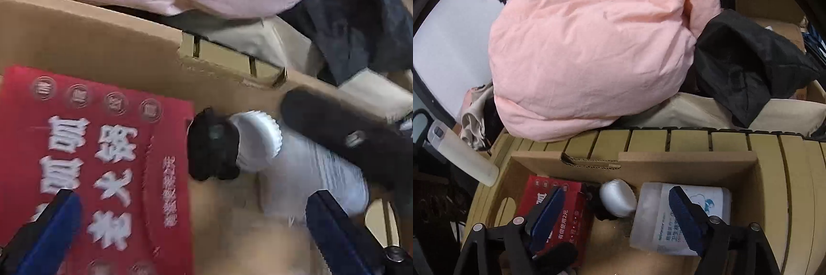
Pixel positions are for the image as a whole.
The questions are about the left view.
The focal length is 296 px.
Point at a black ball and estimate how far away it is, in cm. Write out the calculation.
Position in the image: (213, 152)
Edge pixels: (212, 107), (214, 178)
Size in the image = √((214 - 212)² + (178 - 107)²) = 71 px
Actual size ≈ 4.3 cm
Depth = focal length · actual size / size in the image = 296 · 4.3 / 71 = 17.9 cm
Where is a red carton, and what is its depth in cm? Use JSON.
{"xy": [99, 179], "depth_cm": 12.5}
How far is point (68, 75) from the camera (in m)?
0.141
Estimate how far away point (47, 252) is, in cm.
7.8
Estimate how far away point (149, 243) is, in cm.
11.9
